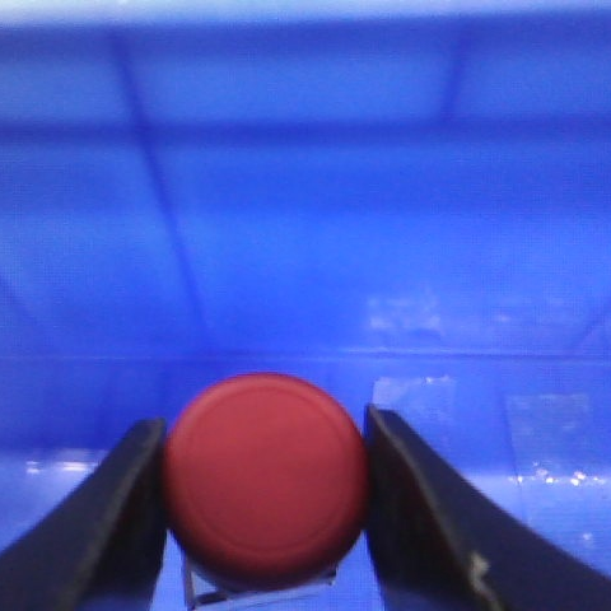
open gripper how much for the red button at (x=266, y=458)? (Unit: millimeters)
roughly 29 mm
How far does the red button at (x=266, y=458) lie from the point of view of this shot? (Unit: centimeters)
roughly 10.1 cm
